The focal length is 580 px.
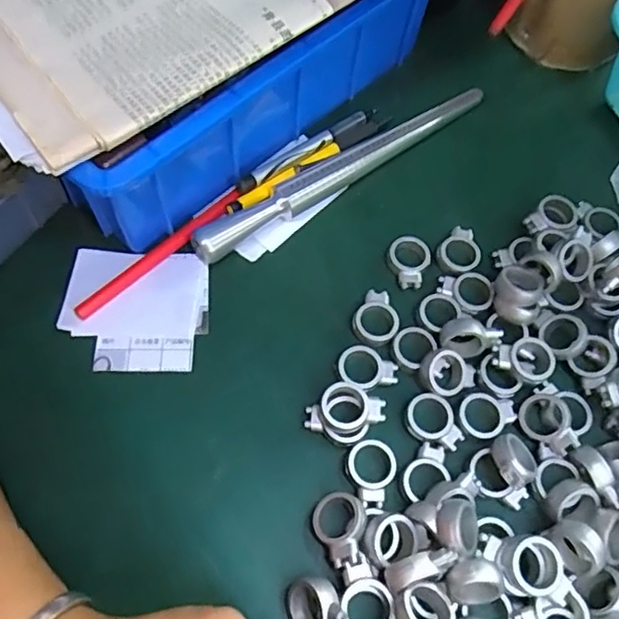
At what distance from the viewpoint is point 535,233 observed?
36.5 cm

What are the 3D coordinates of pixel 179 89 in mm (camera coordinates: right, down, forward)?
(-62, -106, 282)

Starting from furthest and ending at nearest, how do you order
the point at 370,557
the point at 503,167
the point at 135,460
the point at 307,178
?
the point at 503,167 → the point at 307,178 → the point at 135,460 → the point at 370,557

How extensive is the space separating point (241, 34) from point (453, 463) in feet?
0.817

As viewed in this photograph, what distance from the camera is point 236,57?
0.289 metres

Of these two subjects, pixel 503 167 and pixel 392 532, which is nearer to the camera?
pixel 392 532

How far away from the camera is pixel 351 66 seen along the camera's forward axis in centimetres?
38.1

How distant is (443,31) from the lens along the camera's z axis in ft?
1.521

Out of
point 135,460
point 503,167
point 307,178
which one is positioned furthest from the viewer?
point 503,167

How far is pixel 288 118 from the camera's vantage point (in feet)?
1.219

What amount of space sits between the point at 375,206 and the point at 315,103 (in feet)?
0.257

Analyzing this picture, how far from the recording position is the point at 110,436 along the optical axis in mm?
313

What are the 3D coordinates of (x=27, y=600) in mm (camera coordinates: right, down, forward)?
(-103, 106, 214)

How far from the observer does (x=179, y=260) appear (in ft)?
1.168

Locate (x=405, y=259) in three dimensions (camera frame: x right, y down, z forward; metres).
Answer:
(0.060, -0.031, 0.363)

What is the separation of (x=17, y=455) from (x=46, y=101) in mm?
178

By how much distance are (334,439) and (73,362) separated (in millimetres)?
150

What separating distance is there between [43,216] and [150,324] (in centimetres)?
9.9

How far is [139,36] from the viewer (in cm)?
30.0

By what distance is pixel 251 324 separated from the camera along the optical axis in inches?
13.53

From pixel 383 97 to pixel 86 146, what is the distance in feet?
0.746

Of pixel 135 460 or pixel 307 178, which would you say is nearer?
pixel 135 460
